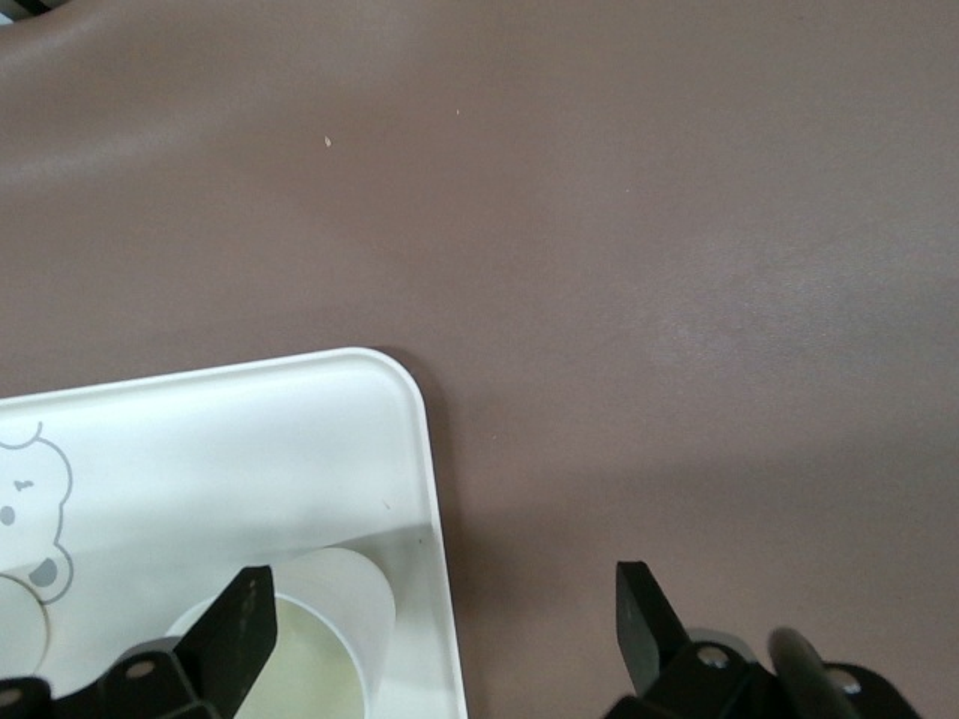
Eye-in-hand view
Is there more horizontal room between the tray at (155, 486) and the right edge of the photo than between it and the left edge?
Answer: Yes.
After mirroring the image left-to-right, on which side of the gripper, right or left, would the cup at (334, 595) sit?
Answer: Right.
